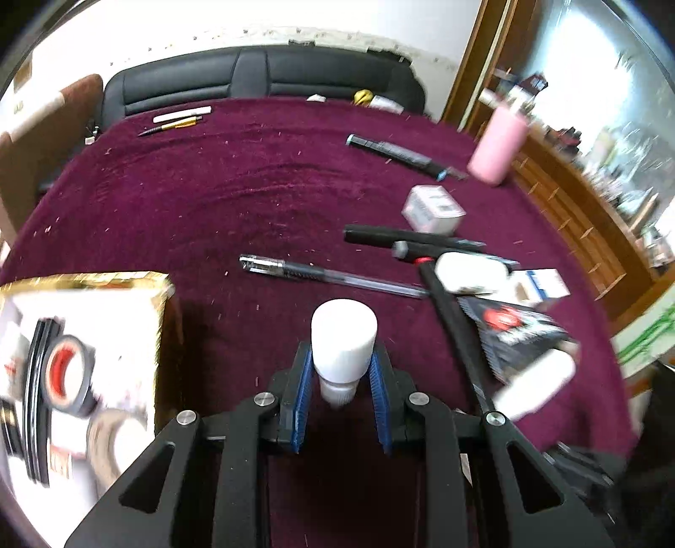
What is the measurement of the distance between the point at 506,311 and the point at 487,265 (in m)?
0.048

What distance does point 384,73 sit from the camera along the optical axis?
1027mm

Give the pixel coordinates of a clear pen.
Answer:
[333, 276]

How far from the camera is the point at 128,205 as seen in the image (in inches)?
7.85

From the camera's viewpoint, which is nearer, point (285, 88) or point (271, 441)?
point (271, 441)

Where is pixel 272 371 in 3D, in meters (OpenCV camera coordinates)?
(-0.040, 0.051, 0.145)

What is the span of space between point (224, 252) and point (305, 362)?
13.2cm

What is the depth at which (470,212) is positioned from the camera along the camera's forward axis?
29.3 cm

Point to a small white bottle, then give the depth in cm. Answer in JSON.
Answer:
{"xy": [344, 337], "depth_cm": 9.7}

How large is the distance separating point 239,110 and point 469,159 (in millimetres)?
444

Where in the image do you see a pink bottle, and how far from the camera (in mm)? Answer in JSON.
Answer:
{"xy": [498, 146], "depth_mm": 315}

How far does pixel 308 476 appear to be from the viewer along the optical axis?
11.2cm

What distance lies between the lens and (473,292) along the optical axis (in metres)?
0.191

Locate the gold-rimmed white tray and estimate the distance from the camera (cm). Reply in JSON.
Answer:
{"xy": [160, 281], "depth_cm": 12.2}

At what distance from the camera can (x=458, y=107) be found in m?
1.146

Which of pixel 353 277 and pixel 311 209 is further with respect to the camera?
pixel 311 209

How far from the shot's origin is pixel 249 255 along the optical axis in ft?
0.621

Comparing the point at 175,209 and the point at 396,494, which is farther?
the point at 175,209

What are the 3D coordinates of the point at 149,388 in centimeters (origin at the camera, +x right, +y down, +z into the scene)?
(-8.6, 4.7, 8.8)

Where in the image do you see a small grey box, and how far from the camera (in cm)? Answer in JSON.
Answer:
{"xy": [433, 209], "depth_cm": 22.2}

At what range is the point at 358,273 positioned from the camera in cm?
20.1

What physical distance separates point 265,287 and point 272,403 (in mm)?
115
